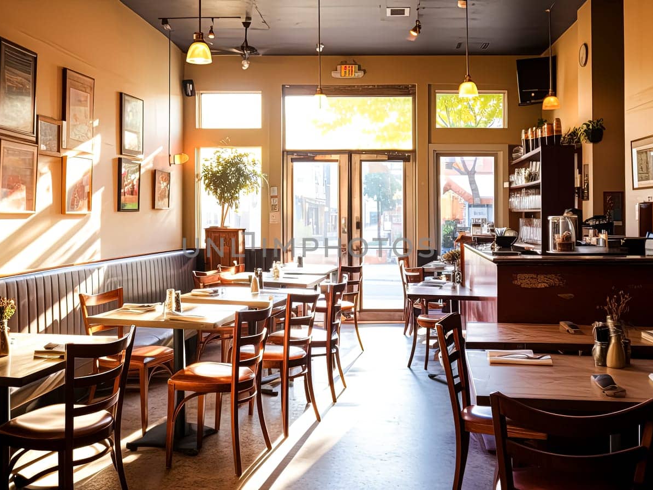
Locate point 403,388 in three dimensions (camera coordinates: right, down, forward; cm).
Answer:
(74, 137, 545)

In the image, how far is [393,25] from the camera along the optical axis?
7.86 meters

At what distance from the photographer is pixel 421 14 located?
7421 millimetres

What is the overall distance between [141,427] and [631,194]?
17.4 ft

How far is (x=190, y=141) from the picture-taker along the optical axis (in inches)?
362

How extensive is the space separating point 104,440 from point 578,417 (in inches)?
93.2

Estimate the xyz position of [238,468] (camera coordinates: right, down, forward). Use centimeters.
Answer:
(-55, 139, 351)

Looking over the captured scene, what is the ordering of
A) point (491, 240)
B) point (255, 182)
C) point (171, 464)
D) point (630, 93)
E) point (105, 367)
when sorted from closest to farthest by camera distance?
point (171, 464), point (105, 367), point (630, 93), point (491, 240), point (255, 182)

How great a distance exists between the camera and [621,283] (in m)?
3.87

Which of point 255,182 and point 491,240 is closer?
point 491,240

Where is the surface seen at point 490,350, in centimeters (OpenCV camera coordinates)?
(90, 58, 317)

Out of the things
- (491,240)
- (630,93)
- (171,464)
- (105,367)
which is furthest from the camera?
(491,240)

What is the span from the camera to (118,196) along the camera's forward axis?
677 cm

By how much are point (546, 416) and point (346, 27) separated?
7.02 meters

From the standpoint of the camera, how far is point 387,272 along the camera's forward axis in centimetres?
962

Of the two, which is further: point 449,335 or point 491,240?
point 491,240

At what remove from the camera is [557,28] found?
8072mm

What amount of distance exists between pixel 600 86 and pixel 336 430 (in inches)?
218

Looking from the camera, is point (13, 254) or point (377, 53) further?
point (377, 53)

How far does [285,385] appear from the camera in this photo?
401 cm

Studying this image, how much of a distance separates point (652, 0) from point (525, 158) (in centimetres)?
179

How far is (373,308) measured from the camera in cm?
946

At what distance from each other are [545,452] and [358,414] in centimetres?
283
